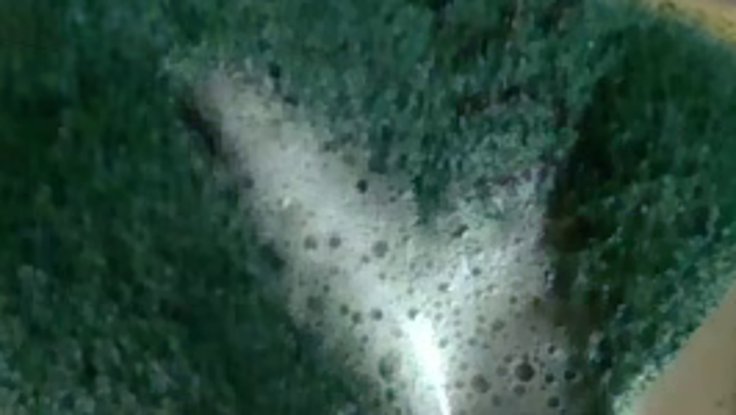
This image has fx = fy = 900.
Give the depth of the soapy green sponge seen at (355, 272) relative to the camera. Report lengths in inches. Return JSON.
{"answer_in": 2.9}
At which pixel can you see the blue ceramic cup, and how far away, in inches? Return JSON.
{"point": null, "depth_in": null}
Check which of the surface at (726, 388) and the surface at (682, 148) is farther from the camera. Return JSON.
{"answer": "surface at (726, 388)"}
Taking depth into account, what's the distance between the surface at (15, 300) and the surface at (62, 156), in inches? Return JSON.
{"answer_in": 0.5}
